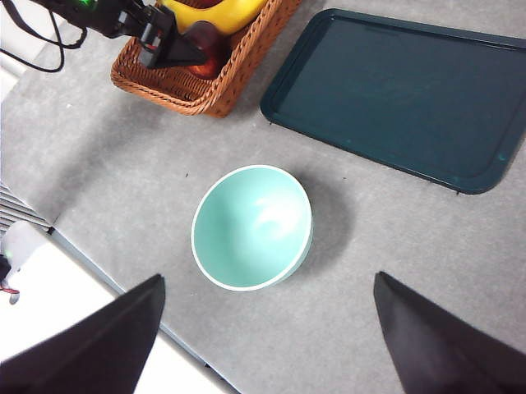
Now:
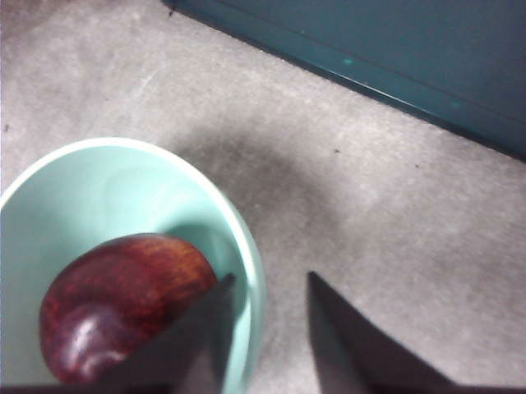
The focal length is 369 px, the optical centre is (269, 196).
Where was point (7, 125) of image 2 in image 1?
[187, 174]
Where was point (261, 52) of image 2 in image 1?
[311, 138]
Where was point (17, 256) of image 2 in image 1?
[206, 218]
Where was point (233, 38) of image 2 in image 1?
[298, 133]
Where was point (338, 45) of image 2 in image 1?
[344, 135]
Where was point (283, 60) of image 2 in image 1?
[321, 141]
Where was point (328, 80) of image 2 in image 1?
[341, 149]
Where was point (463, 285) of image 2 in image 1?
[398, 229]
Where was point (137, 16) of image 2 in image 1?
[254, 125]
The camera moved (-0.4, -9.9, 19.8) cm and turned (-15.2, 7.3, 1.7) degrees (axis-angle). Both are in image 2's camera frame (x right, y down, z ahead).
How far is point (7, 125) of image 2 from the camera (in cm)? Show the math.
In image 1: (187, 174)
Lens distortion: small
Corrected for the turn = (187, 174) rotated by (15.2, -7.3, -1.7) degrees = (128, 72)
Shift in x = 128 - 7 = 121 px
Pixels from centre = 128 - 269 = -141 px
Depth = (focal length * move right - pixels from centre * move ahead) / shift = (369 * (-0.4) - (-141) * 19.8) / 121 = (-147.6 - (-2791.8)) / 121 = 2644.2 / 121 = 21.9 cm
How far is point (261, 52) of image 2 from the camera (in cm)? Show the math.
In image 1: (311, 138)
Lens distortion: small
Corrected for the turn = (311, 138) rotated by (15.2, -7.3, -1.7) degrees = (262, 31)
Shift in y = 31 - 52 = -21 px
Pixels from centre = 31 - 196 = -165 px
Depth = (focal length * move down - pixels from centre * move ahead) / shift = (369 * (-9.9) - (-165) * 19.8) / (-21) = (-3653.1 - (-3267)) / (-21) = -386.1 / (-21) = 18.4 cm
